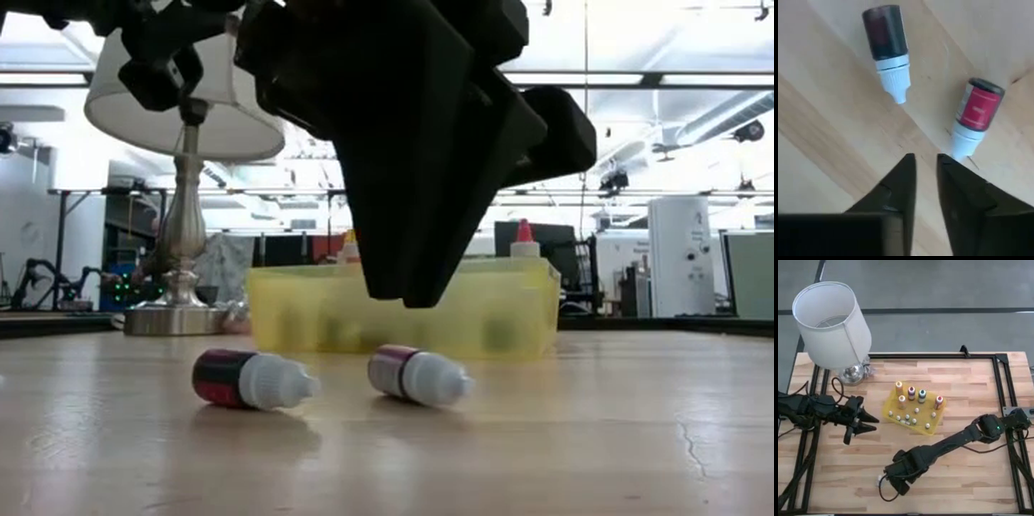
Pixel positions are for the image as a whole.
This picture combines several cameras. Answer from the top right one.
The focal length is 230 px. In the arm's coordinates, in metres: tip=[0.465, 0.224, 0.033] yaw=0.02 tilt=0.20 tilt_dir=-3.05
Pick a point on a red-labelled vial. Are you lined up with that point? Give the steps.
Red-labelled vial: pixel (975, 112)
Spot straight below the gripper: (937, 136)
Offset right in the picture: about 0.019 m
Offset up in the picture: about 0.021 m
Picture right, in the arm's axes = (cos(yaw), sin(yaw)) = (cos(0.02), sin(0.02)) = (1.000, 0.020)
Picture up, in the arm's axes = (-sin(yaw), cos(yaw)) = (-0.020, 1.000)
Move = offset right * picture right + offset up * picture up = 0.019 * (1.000, 0.020) + 0.021 * (-0.020, 1.000) = (0.019, 0.021) m
Target = tip + move = (0.465, 0.224) + (0.019, 0.021) = (0.484, 0.245) m
Length of the move = sqrt(0.019^2 + 0.021^2) = 0.028 m
Lined up (within 0.02 m)? 0.028 >= 0.02, so no
